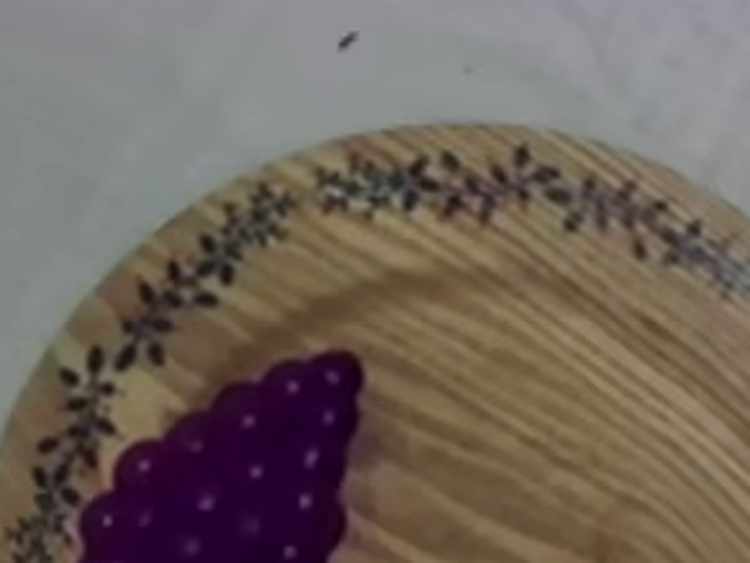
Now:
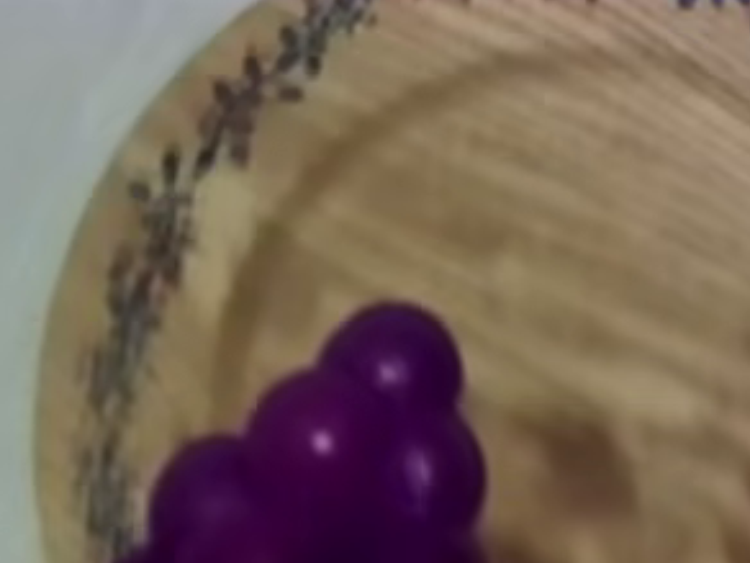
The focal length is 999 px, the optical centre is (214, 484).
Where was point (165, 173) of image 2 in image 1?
[91, 363]
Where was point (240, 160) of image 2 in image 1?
[157, 357]
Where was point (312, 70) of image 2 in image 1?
[226, 278]
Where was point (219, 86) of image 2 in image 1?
[145, 286]
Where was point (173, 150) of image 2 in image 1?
[100, 343]
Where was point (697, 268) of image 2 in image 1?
[557, 478]
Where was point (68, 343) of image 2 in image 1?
out of view
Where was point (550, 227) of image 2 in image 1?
[425, 436]
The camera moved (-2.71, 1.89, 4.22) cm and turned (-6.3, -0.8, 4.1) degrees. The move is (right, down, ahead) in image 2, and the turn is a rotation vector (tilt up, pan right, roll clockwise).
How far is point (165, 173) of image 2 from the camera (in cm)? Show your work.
Same point in image 1: (91, 363)
Lens distortion: too large to triangulate
Depth ≈ 29.7 cm
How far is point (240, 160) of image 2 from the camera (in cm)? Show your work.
Same point in image 1: (157, 357)
Lens distortion: too large to triangulate
Depth ≈ 29.2 cm
